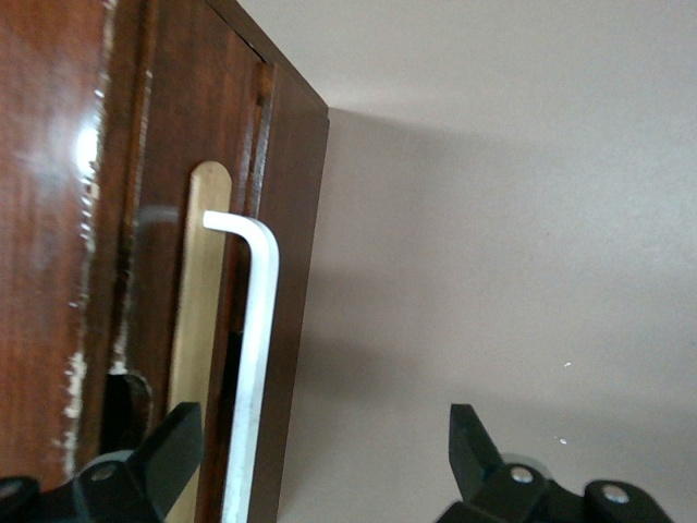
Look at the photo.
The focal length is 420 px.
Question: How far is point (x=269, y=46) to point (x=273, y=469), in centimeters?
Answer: Roughly 29.0 centimeters.

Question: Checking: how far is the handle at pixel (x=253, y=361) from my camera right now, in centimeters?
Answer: I'd say 17.6 centimeters.

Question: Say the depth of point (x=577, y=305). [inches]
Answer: It's 11.4 inches away.

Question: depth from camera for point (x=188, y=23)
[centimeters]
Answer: The camera is 15.1 centimeters from point (x=188, y=23).

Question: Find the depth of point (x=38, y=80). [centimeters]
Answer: Its depth is about 12.6 centimeters.

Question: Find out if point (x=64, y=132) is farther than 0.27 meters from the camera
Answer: no

